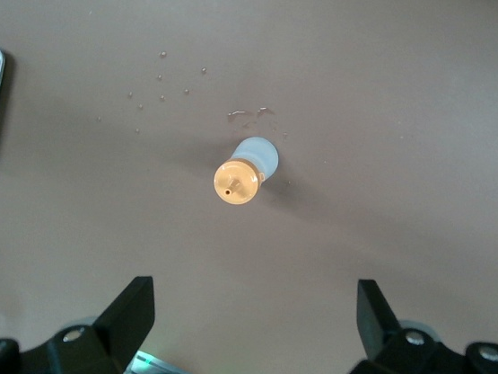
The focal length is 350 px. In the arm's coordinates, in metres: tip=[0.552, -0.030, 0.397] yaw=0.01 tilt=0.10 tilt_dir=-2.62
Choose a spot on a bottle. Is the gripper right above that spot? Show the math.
Bottle: at (252, 164)
Spot straight below the gripper: (294, 155)
Gap right in the image: about -0.045 m
Gap up in the image: about 0.010 m, after correcting for the viewing angle (in raw pixels, the point is below the landing spot)
Image right, in the arm's axes = (cos(yaw), sin(yaw)) = (cos(0.01), sin(0.01)) = (1.000, 0.010)
Image up, in the arm's axes = (-sin(yaw), cos(yaw)) = (-0.010, 1.000)
Move = gap right * image right + gap up * image up = -0.045 * (1.000, 0.010) + 0.010 * (-0.010, 1.000) = (-0.045, 0.010) m
Goal = tip + move = (0.552, -0.030) + (-0.045, 0.010) = (0.507, -0.020) m
Distance to move = sqrt((-0.045)^2 + 0.010^2) = 0.046 m
Lined up (within 0.02 m)? 0.046 >= 0.02, so no
